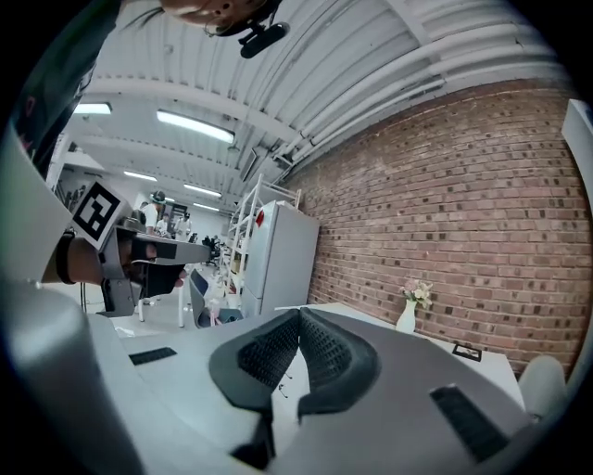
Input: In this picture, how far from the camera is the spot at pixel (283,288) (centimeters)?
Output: Close to 127.7 centimeters.
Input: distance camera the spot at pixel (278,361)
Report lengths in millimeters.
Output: Approximately 78 millimeters.
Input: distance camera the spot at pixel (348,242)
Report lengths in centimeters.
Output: 124.6 centimeters, roughly.
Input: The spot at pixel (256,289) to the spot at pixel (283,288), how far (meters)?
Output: Looks like 0.259 meters.
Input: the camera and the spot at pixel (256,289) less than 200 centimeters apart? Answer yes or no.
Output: Yes
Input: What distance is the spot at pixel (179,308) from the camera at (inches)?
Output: Its depth is about 49.8 inches.
